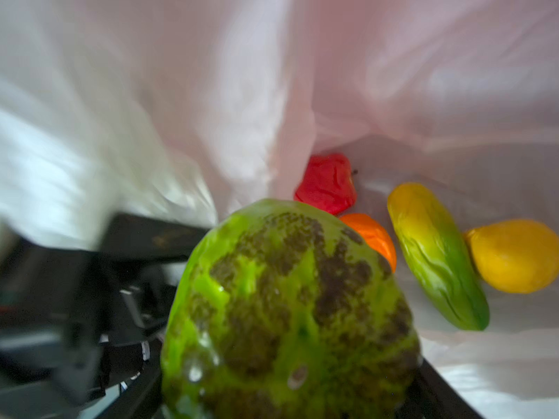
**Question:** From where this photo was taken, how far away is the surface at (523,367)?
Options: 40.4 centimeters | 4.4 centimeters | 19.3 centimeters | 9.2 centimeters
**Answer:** 19.3 centimeters

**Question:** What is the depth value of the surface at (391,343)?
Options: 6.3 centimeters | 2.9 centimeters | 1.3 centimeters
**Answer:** 6.3 centimeters

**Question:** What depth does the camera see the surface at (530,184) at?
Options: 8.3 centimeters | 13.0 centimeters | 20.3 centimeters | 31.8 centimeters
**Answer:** 20.3 centimeters

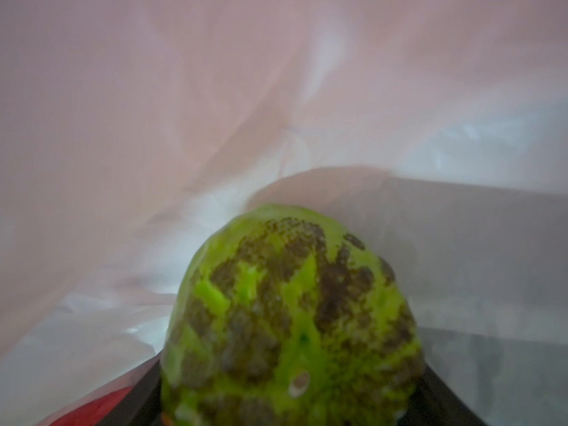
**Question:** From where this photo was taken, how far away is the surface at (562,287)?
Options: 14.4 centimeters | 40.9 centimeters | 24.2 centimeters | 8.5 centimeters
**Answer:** 8.5 centimeters

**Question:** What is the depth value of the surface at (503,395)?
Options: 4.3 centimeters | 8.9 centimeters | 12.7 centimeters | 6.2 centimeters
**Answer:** 8.9 centimeters

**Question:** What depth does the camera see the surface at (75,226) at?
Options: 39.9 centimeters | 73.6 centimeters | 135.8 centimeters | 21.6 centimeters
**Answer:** 21.6 centimeters

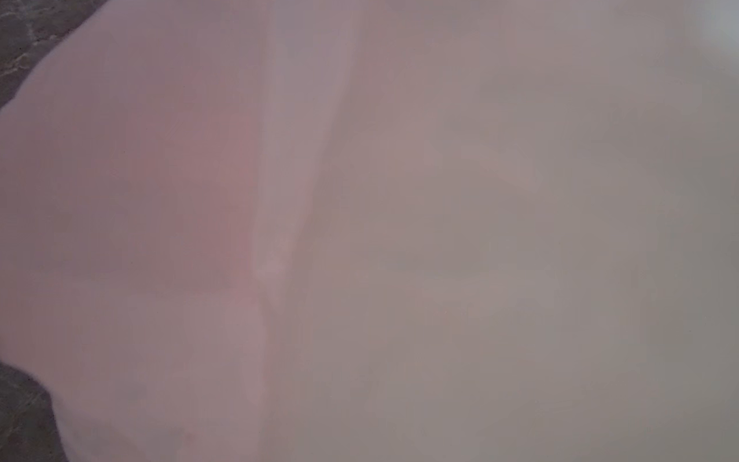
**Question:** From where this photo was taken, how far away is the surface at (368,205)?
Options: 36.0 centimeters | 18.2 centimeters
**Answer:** 18.2 centimeters

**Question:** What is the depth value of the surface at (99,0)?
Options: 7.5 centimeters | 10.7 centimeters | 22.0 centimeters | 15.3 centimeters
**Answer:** 22.0 centimeters

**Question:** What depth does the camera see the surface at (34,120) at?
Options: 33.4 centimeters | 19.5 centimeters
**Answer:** 19.5 centimeters

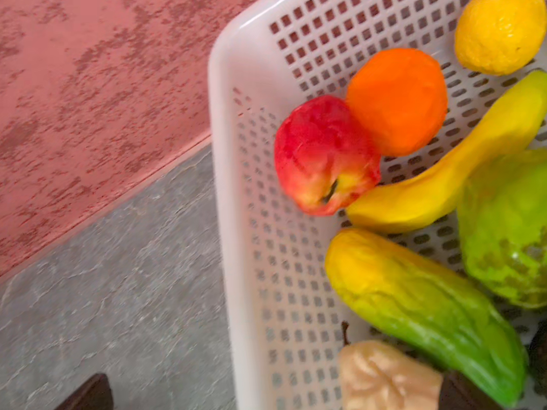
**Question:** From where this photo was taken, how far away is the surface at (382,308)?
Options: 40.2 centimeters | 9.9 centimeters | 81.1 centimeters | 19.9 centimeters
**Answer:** 19.9 centimeters

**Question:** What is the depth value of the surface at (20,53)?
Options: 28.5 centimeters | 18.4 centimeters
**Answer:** 28.5 centimeters

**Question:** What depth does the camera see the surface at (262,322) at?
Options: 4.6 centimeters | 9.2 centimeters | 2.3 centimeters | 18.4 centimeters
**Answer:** 18.4 centimeters

